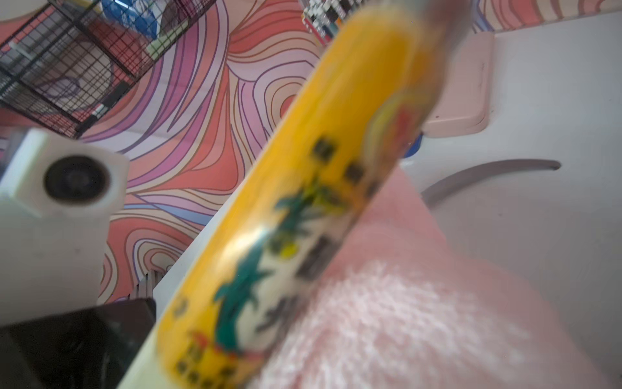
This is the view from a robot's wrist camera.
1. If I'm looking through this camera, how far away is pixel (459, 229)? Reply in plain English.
Pixel (459, 229) is at a depth of 21.6 centimetres.
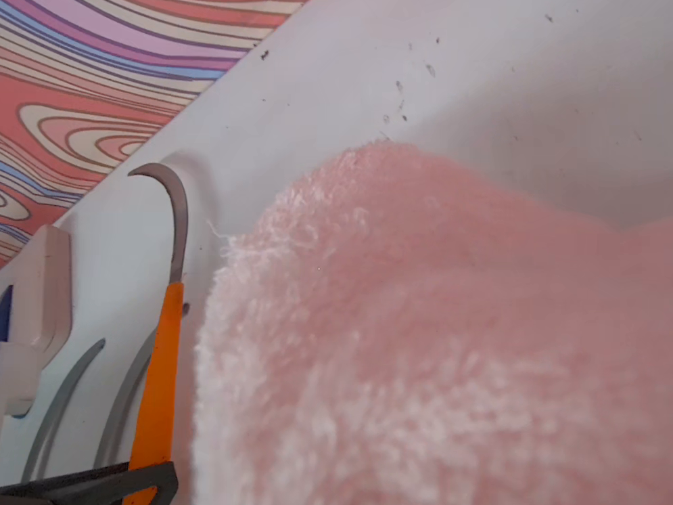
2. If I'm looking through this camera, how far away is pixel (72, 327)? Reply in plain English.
Pixel (72, 327) is at a depth of 50.0 centimetres.
